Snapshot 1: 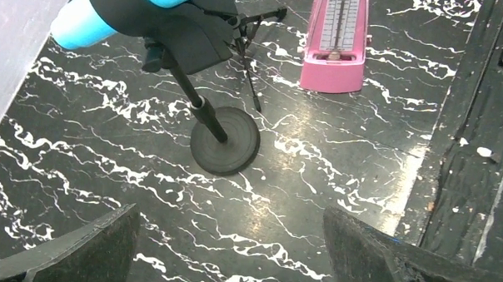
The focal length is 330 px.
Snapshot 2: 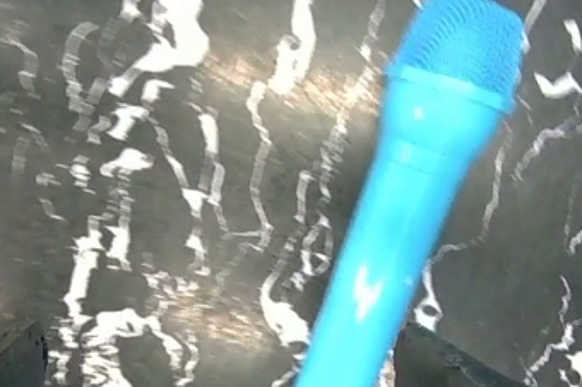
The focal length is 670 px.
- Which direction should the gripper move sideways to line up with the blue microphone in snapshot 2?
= right
